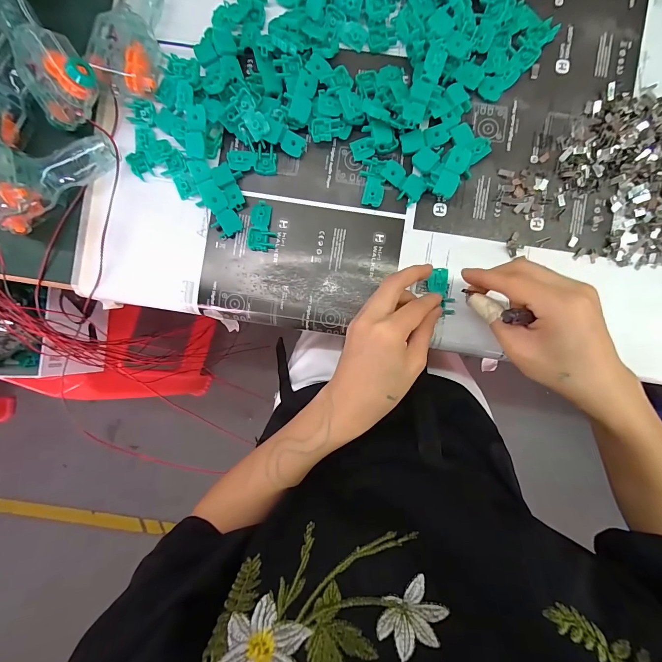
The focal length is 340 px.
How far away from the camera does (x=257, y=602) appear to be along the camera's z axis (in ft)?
0.617

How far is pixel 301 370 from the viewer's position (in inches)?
17.77

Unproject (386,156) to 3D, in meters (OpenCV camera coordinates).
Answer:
(0.052, -0.164, 0.316)

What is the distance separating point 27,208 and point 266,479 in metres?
0.307

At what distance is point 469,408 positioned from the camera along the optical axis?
0.430 m

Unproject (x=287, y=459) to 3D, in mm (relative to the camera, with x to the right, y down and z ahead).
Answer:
(-37, 110, 288)

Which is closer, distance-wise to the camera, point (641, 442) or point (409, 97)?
point (641, 442)

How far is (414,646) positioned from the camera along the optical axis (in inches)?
6.93

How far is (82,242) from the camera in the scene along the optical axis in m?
0.320

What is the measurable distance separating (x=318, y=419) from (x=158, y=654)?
0.164 meters

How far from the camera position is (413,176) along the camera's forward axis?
0.309 m

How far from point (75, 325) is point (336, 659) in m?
0.517

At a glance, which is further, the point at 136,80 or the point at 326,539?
the point at 136,80

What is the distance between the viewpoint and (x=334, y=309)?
317 millimetres

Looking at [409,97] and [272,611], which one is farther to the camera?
[409,97]

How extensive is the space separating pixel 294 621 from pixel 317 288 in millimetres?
239

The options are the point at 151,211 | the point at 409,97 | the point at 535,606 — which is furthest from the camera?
the point at 151,211

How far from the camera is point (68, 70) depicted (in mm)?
270

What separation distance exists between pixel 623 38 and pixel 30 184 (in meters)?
0.548

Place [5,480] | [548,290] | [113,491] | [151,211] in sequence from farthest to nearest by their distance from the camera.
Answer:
[113,491]
[5,480]
[151,211]
[548,290]

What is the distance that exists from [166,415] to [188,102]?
101.1 centimetres

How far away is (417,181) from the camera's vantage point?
0.308 metres

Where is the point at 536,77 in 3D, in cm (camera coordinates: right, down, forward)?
(18.9, -23.4, 31.0)
